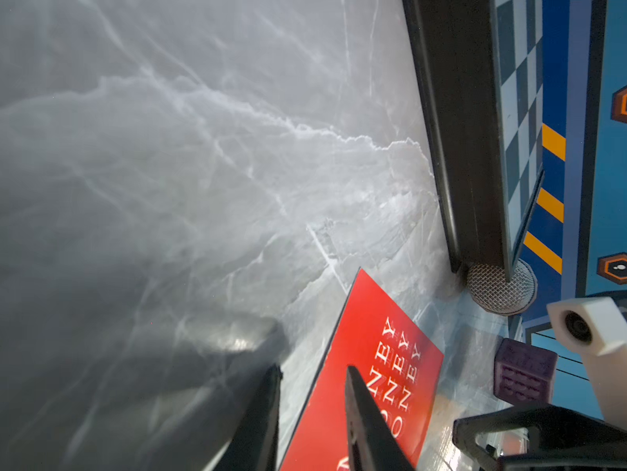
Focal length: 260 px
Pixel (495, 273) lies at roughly 20.2 cm from the camera.
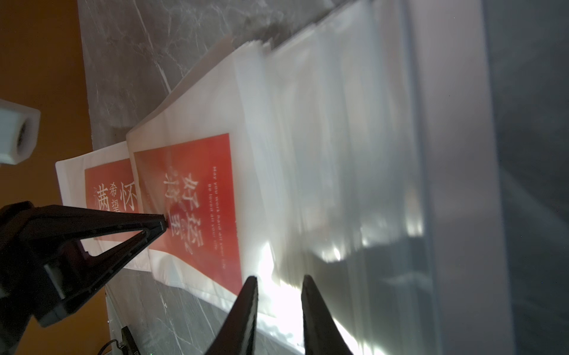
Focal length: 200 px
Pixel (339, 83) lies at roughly 8.6 cm from the camera.
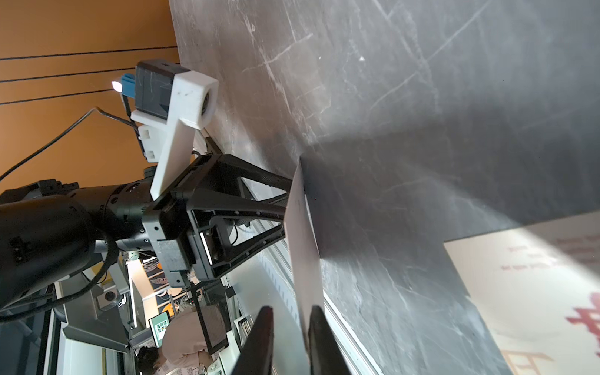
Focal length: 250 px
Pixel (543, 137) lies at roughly 8.4 cm from the camera.
